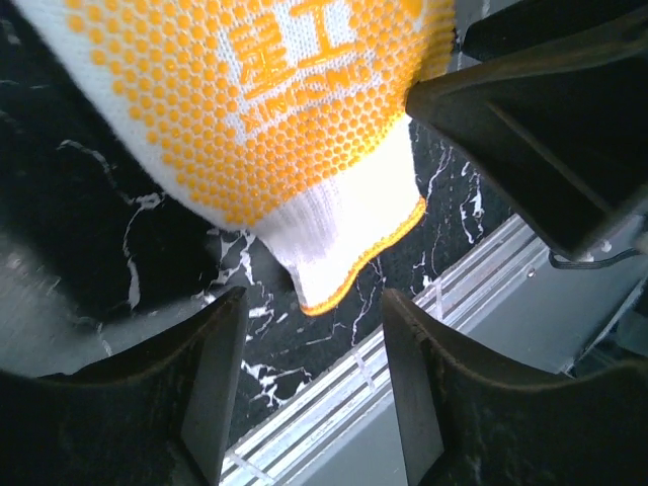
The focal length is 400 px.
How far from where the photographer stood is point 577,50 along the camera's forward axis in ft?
0.308

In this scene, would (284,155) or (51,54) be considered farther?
(284,155)

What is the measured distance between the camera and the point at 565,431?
4.5cm

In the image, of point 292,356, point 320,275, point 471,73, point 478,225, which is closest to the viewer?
point 471,73

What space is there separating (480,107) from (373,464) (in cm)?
33.0

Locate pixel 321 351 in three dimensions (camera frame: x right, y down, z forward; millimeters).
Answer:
(3, 58, 219)

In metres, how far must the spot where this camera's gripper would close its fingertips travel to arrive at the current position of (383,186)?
0.053

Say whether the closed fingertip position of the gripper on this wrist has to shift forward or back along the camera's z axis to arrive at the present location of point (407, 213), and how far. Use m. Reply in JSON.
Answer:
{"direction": "forward", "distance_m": 0.032}

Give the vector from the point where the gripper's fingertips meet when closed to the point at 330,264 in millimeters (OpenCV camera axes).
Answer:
(7, -11, 16)

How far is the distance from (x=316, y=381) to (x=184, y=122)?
17.1 centimetres

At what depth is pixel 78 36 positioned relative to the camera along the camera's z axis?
8.4cm

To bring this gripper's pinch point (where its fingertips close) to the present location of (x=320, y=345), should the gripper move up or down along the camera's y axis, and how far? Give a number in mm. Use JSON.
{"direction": "down", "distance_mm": 35}

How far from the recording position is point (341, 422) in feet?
0.909

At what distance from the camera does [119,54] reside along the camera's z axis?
0.296 ft

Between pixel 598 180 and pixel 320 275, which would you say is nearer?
pixel 598 180

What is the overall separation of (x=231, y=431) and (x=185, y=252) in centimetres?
11.6

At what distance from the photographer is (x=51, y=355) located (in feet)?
0.416

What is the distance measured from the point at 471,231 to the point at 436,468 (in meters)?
0.195

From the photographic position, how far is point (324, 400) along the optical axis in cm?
24.8

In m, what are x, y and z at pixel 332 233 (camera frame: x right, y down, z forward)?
(0.007, -0.005, 0.158)

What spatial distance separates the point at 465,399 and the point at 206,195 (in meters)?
0.090

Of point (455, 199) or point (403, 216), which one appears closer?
point (403, 216)

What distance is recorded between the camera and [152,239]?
0.128 m

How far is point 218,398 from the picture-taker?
0.350 feet

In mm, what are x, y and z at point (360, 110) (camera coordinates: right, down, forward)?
(15, -46, 135)

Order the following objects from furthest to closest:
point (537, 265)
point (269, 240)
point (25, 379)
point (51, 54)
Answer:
point (537, 265) > point (269, 240) > point (51, 54) > point (25, 379)

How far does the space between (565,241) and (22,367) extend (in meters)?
0.173
